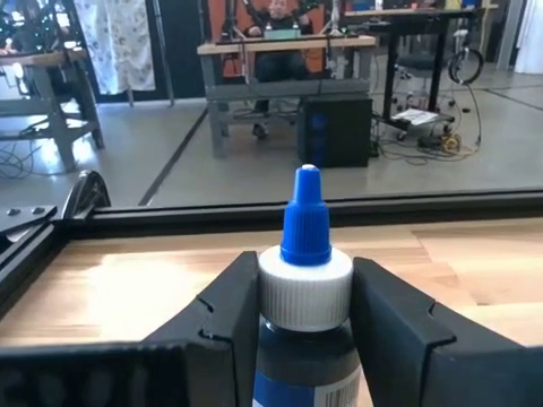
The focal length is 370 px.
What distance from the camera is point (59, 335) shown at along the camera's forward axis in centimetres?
21.4

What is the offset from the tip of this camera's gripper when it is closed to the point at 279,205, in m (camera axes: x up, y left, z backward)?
(0.019, 0.004, -0.199)

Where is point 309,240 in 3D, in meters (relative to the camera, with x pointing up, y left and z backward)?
(-0.010, -0.010, -0.097)

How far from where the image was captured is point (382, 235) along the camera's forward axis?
0.973 ft

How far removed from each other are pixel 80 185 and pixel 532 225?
38.4 centimetres

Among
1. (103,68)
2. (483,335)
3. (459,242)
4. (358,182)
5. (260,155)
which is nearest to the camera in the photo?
(483,335)

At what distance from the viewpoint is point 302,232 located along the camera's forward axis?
9.7 centimetres

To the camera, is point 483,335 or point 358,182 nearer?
point 483,335

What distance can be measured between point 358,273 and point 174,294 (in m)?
0.177

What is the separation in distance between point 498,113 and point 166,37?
362.0 cm

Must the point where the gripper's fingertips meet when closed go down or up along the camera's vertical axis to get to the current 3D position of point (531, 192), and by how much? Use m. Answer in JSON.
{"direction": "up", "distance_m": 0.029}

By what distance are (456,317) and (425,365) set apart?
0.038 ft

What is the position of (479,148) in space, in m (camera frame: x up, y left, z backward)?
(0.434, -1.643, -2.868)

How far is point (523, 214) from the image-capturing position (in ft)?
1.011

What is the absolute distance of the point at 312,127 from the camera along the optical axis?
2.794 metres

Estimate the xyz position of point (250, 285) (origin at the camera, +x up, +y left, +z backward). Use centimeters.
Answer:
(-1.9, 0.5, -8.3)

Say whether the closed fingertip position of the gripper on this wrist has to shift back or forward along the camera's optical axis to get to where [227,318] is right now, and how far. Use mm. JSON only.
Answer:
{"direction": "back", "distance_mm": 42}

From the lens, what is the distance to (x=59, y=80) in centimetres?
351.9

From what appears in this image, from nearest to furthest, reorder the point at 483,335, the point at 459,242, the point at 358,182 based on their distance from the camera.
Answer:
the point at 483,335 → the point at 459,242 → the point at 358,182

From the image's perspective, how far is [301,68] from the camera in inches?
125.90

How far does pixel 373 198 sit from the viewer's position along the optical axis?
0.314m

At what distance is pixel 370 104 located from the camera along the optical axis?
269.5 cm

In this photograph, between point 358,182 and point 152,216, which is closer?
point 152,216

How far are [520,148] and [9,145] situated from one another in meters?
4.480

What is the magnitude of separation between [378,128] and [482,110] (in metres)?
1.410

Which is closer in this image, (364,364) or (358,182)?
(364,364)

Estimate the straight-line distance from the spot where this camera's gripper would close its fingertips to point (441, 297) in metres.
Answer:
0.158
